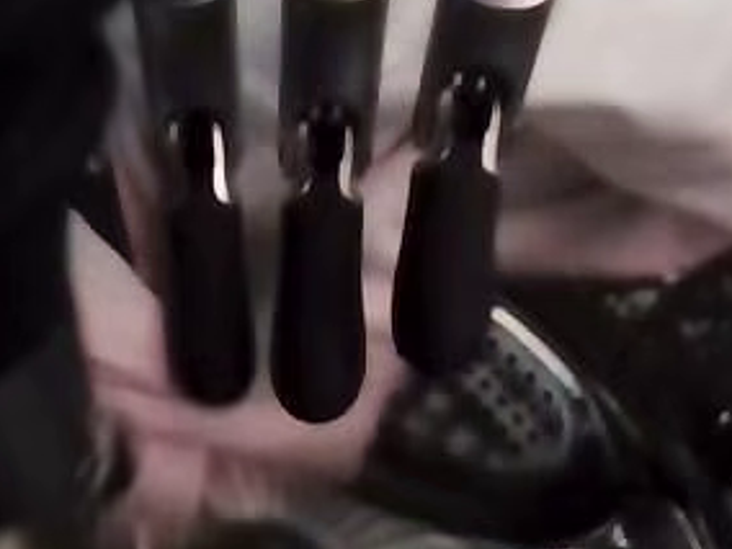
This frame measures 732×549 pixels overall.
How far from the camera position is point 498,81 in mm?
114

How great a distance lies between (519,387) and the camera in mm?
495

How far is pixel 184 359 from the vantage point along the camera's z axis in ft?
0.409

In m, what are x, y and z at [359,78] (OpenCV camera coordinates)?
(-0.001, -0.027, 0.117)

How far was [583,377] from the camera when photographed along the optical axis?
50.5 centimetres

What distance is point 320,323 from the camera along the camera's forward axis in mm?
133

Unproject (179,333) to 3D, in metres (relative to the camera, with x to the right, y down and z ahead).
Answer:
(-0.028, 0.009, 0.121)

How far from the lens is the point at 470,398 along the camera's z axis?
1.588ft

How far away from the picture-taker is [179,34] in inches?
3.99

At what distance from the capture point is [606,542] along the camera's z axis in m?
0.483

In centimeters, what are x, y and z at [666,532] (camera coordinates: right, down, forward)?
(16.8, 14.9, 49.4)

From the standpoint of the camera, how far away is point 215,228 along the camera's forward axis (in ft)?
0.364
